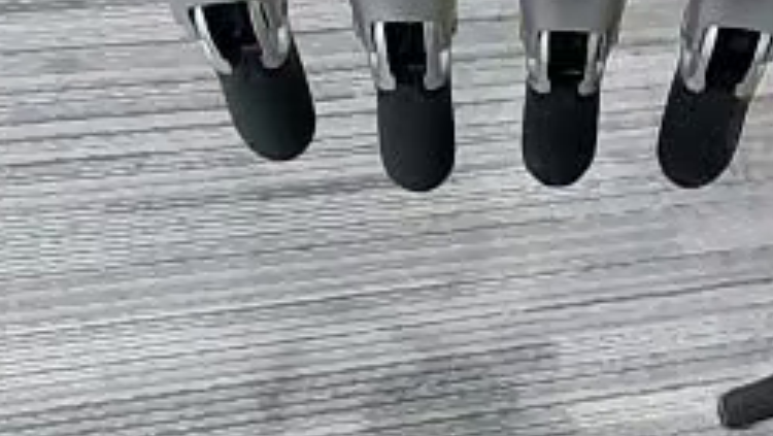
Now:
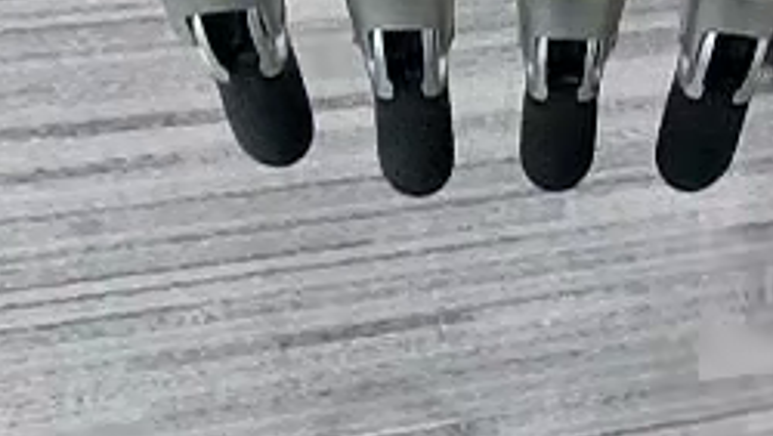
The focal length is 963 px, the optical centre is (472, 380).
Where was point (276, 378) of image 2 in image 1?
[256, 230]
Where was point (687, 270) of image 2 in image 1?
hidden
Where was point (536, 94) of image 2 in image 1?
on the gripper
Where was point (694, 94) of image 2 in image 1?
on the gripper
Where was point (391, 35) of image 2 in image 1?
on the gripper
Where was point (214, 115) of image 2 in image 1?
out of view
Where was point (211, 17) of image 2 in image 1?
on the gripper
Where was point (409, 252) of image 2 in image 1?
hidden
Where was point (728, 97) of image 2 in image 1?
on the gripper
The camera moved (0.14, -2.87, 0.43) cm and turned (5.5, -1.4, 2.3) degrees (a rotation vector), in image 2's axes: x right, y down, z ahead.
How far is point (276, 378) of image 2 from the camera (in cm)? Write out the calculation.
Same point in image 1: (256, 230)
Lens distortion: small
Without the rotation = (256, 230) rotated by (-5.5, 1.4, -2.3) degrees = (279, 332)
Parallax in y = 332 - 378 = -46 px
Pixels from centre = 332 - 380 = -48 px
Depth = (focal length · move down - pixels from centre · move ahead) / parallax = (963 · (-2.87) - (-48) · 0.43) / (-46) = (-2763.81 - (-20.64)) / (-46) = -2743.17 / (-46) = 59.6 cm
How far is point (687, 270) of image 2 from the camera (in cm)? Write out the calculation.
Same point in image 1: hidden, so can't triangulate
Depth by eye ≈ 63.9 cm
